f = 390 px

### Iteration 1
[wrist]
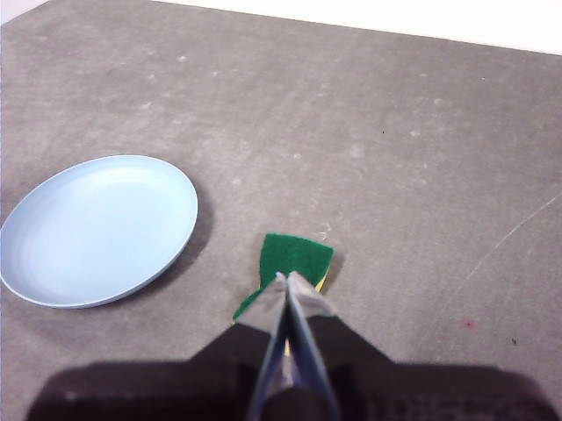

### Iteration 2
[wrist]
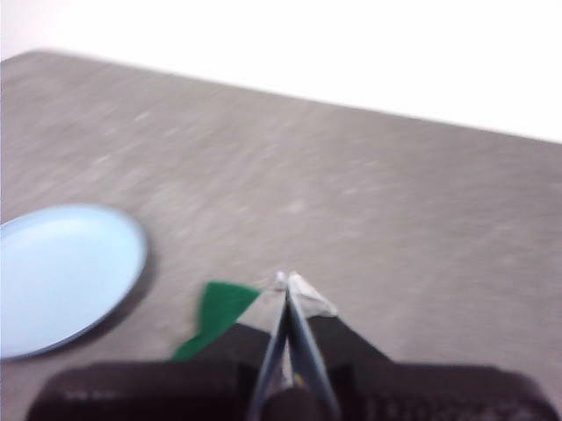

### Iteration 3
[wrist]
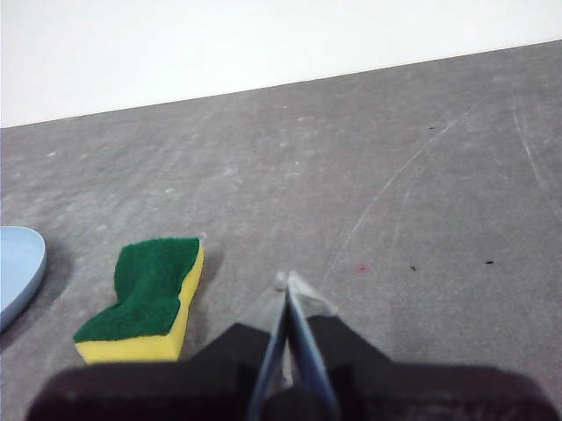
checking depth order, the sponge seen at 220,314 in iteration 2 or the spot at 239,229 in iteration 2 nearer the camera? The sponge seen at 220,314 in iteration 2 is closer.
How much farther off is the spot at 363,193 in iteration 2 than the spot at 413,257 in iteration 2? Approximately 9.2 cm.
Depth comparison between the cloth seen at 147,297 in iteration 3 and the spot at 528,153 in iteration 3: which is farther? Probably the spot at 528,153 in iteration 3.
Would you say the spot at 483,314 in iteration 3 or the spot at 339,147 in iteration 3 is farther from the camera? The farther one is the spot at 339,147 in iteration 3.
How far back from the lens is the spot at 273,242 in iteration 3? Roughly 35.3 cm from the viewpoint.
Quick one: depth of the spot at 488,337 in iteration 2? Around 40.2 cm.
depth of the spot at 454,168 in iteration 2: I'd estimate 63.5 cm.
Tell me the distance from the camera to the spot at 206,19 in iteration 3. Its depth is about 70.3 cm.
